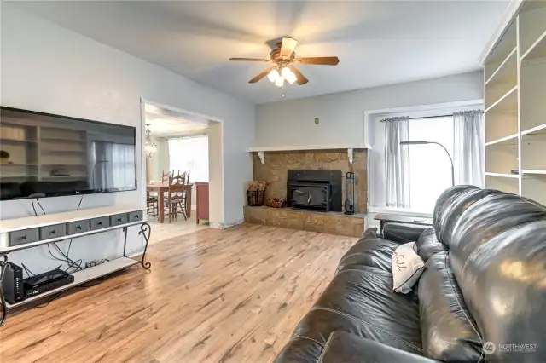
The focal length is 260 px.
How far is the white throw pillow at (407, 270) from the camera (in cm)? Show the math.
Endpoints: (402, 243), (406, 293)
Physical size ≈ 29.5 cm
Size in pixels = sqrt((406 - 402)^2 + (293 - 243)^2) = 50 px
Depth = focal length * physical size / size in pixels = 260 * 29.5 / 50 = 153.4 cm
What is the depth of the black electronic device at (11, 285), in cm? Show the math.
Endpoints: (9, 261), (12, 304)
Physical size ≈ 33.4 cm
Size in pixels = sqrt((12 - 9)^2 + (304 - 261)^2) = 43 px
Depth = focal length * physical size / size in pixels = 260 * 33.4 / 43 = 202.0 cm
